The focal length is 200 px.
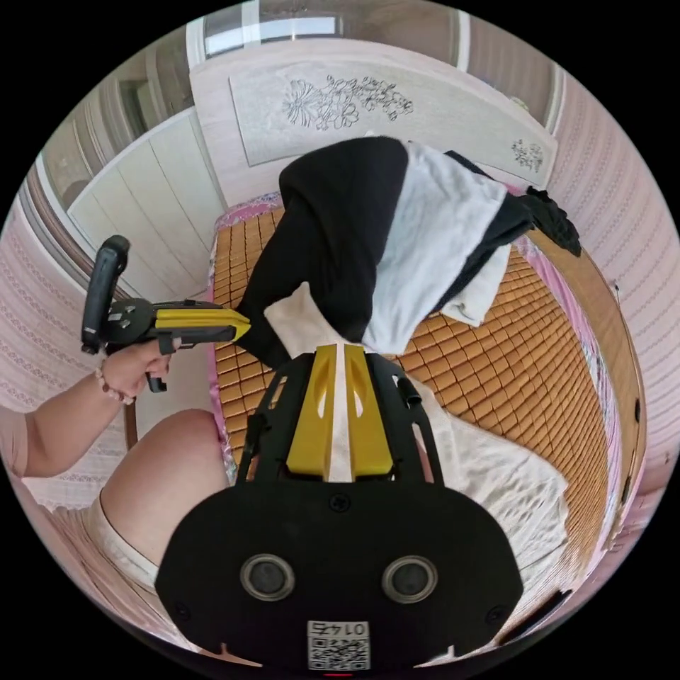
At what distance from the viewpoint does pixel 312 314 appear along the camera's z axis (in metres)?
0.24

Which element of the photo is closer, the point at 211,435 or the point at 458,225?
the point at 458,225

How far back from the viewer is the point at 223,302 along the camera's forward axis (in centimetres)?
32.9

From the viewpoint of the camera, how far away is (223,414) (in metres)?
0.26

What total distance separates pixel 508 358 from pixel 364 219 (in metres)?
0.34

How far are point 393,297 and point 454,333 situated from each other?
0.528ft

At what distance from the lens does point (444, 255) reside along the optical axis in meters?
0.18

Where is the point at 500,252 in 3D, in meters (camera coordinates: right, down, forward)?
(0.272, -0.162, 0.253)

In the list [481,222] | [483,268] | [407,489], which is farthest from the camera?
[483,268]

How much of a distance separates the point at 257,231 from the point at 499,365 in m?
0.58

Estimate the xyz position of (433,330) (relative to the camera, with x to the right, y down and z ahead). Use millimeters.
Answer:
(152, -27, 306)

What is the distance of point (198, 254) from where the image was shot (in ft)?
2.37

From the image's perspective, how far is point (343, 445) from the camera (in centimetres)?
24.1

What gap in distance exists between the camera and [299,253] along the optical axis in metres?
0.24

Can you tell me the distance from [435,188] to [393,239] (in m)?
0.08

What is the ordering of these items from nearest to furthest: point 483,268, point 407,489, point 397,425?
point 407,489 → point 397,425 → point 483,268

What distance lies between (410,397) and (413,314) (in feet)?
0.52

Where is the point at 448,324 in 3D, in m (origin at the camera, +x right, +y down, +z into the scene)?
(0.183, -0.039, 0.310)

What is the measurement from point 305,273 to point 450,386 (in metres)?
0.26

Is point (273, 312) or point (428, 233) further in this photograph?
point (273, 312)

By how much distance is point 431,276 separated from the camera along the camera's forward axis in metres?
0.19

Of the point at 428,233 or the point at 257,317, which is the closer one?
the point at 428,233

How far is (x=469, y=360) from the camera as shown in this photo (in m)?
0.28
